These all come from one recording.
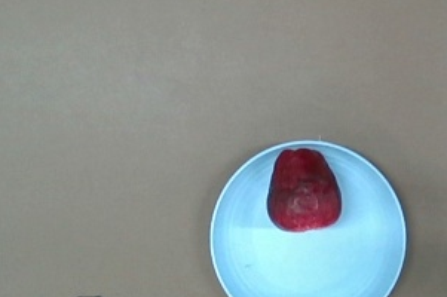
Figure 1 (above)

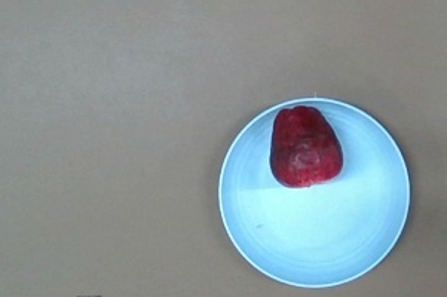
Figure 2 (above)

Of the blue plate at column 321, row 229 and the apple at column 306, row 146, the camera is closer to the apple.
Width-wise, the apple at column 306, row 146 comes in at 65mm.
